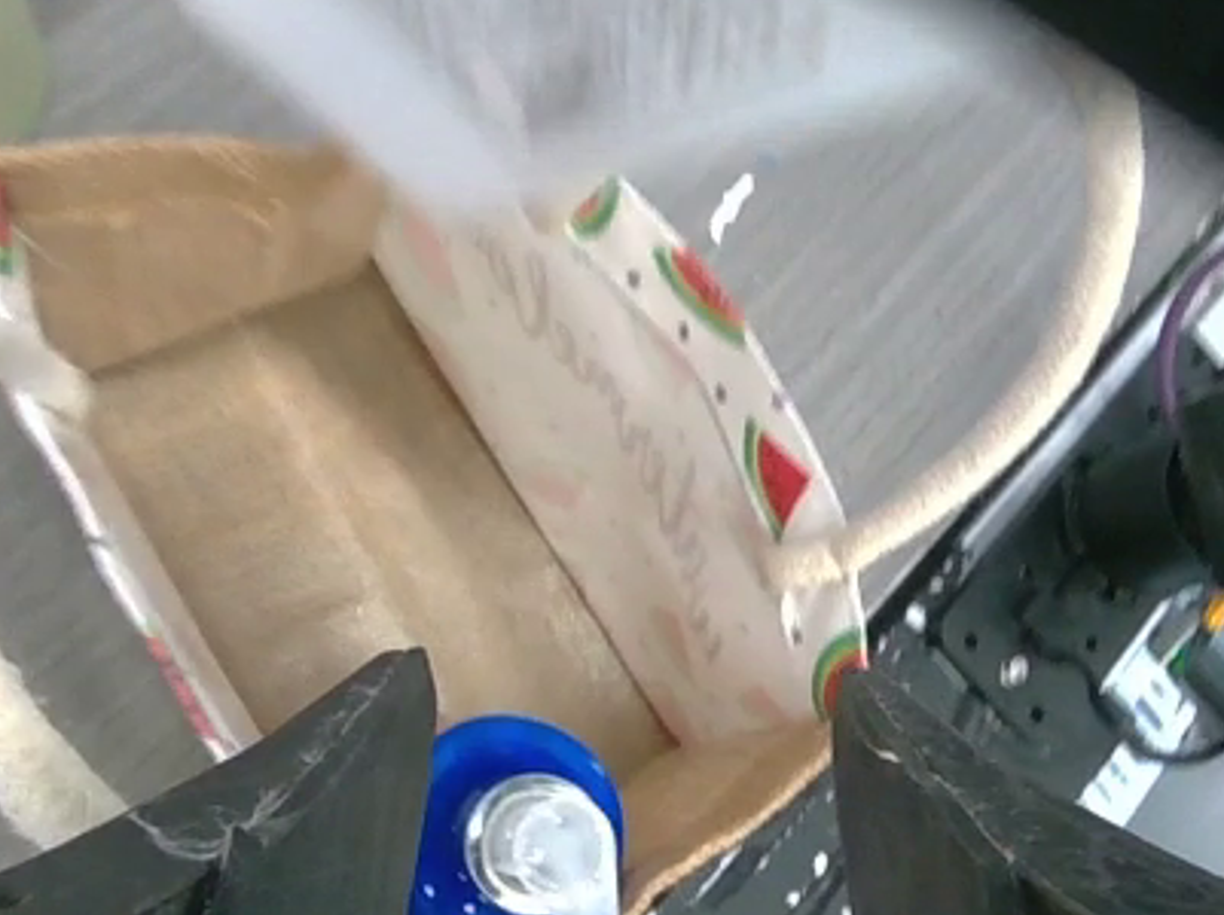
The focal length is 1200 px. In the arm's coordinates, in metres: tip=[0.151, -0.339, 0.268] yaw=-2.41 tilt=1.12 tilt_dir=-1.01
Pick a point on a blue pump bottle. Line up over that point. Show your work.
Blue pump bottle: pixel (502, 840)
Where the gripper would land: (372, 753)
Offset right in the image ≈ 0.005 m
Offset up in the image ≈ -0.022 m
Image right, in the arm's axes = (cos(yaw), sin(yaw)) = (cos(-2.41), sin(-2.41)) = (-0.744, -0.668)
Image up, in the arm's axes = (-sin(yaw), cos(yaw)) = (0.668, -0.744)
Move = offset right · image right + offset up · image up = 0.005 · (-0.744, -0.668) + (-0.022) · (0.668, -0.744) = (-0.018, 0.013) m
Goal = tip + move = (0.151, -0.339) + (-0.018, 0.013) = (0.133, -0.326) m
Distance to move = √((-0.018)² + 0.013²) = 0.022 m
Lined up to begin with (within 0.02 m)? 0.022 ≥ 0.02, so no
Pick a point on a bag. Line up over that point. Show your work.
Bag: pixel (282, 419)
Where the gripper would land: (372, 753)
Offset right in the image ≈ -0.036 m
Offset up in the image ≈ 0.109 m
Image right, in the arm's axes = (cos(yaw), sin(yaw)) = (cos(-2.41), sin(-2.41)) = (-0.744, -0.668)
Image up, in the arm's axes = (-sin(yaw), cos(yaw)) = (0.668, -0.744)
Move = offset right · image right + offset up · image up = -0.036 · (-0.744, -0.668) + 0.109 · (0.668, -0.744) = (0.100, -0.057) m
Goal = tip + move = (0.151, -0.339) + (0.100, -0.057) = (0.251, -0.396) m
Distance to move = √(0.100² + (-0.057)²) = 0.115 m
Lined up to begin with (within 0.02 m)? 0.115 ≥ 0.02, so no
